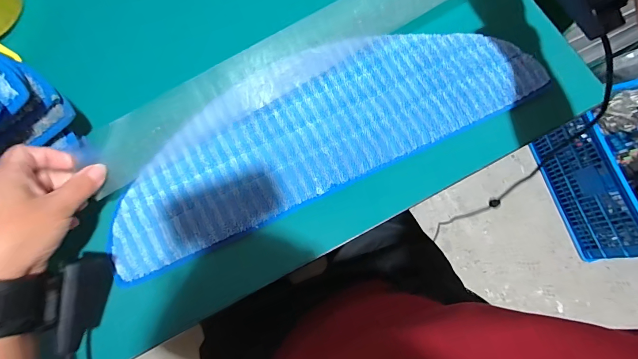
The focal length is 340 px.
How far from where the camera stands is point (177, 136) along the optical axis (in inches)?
14.61

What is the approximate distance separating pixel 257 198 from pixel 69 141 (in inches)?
7.52

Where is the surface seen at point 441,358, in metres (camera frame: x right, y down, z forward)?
(0.074, 0.108, 0.207)

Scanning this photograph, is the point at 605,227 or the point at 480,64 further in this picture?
the point at 605,227

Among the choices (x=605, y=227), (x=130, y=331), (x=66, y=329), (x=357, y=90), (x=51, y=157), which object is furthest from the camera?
(x=605, y=227)

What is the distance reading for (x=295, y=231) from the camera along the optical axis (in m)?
0.370

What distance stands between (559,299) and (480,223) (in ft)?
1.064

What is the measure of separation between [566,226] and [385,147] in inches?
42.12

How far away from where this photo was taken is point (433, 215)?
1.101 meters

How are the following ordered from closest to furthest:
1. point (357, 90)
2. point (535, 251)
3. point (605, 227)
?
point (357, 90)
point (605, 227)
point (535, 251)

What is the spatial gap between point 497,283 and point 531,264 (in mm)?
137

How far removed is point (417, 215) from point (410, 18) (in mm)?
848

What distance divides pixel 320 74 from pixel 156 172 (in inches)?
8.17

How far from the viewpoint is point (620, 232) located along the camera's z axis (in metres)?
0.958

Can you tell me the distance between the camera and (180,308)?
343mm

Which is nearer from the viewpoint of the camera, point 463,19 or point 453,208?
point 463,19

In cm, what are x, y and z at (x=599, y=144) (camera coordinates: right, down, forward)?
(77.0, -9.6, 94.0)

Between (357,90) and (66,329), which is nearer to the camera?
(66,329)

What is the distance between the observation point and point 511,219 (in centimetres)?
112.1

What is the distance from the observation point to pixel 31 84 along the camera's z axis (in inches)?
11.90

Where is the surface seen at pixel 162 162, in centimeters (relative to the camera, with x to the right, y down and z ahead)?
(-16.5, -1.8, 36.1)

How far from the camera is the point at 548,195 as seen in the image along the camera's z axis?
1.149 metres

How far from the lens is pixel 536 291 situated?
1062 millimetres
